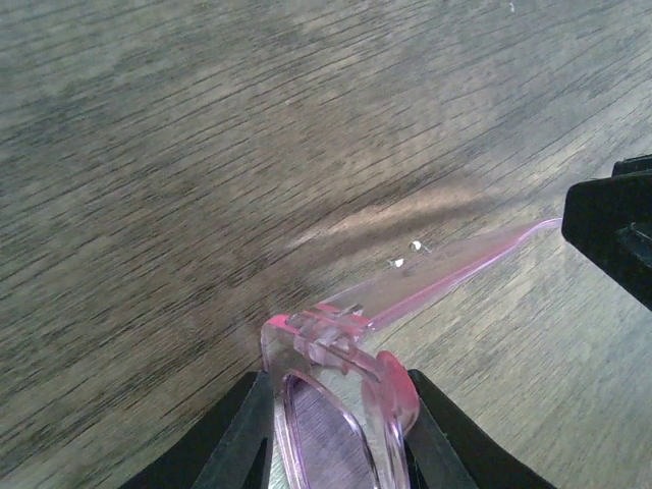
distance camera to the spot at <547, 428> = 15.7 cm
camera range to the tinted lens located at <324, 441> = 10.5 cm
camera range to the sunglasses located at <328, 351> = 10.4 cm
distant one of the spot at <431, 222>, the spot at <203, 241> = The spot at <431, 222>
